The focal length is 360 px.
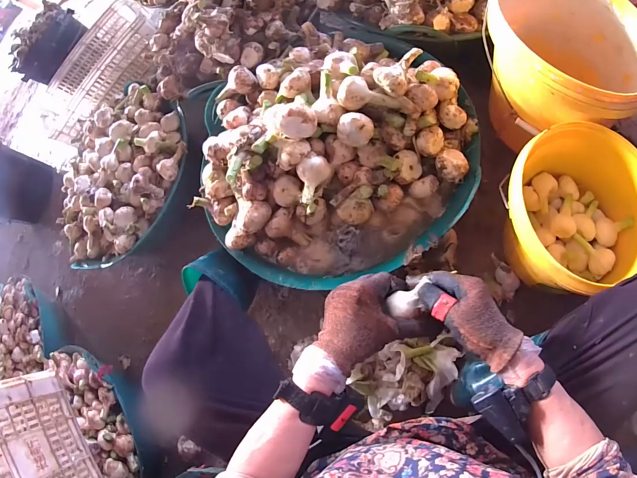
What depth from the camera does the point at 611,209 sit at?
1.616 ft

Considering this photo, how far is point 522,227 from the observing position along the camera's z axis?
43.3 cm

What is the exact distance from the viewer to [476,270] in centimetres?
65.5

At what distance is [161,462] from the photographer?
33.64 inches

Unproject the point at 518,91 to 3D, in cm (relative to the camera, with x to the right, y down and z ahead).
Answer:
(32.6, -26.0, 49.2)

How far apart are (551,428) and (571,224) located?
1.278 feet

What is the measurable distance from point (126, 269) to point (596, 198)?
1.227 metres

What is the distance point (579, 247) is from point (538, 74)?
329mm

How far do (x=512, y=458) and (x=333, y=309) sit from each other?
291 mm

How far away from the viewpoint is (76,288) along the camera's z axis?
1.082m

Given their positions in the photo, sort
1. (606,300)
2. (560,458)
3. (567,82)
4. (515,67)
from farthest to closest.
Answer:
(515,67), (567,82), (606,300), (560,458)

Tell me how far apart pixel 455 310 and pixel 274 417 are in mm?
221

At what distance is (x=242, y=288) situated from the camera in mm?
664

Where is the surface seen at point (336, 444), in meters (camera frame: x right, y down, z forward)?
(0.019, 0.251, 0.383)

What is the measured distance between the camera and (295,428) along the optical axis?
32.4 cm

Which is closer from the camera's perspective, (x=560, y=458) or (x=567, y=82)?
(x=560, y=458)

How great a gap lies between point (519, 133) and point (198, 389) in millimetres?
684

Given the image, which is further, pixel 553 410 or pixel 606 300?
pixel 606 300

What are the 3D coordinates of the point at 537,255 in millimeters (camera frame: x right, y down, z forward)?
(300, 14, 422)

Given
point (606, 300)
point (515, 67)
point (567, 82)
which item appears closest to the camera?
point (606, 300)

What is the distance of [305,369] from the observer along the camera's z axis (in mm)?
358

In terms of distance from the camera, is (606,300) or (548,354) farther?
(548,354)

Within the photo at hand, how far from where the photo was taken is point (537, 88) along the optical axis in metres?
0.420
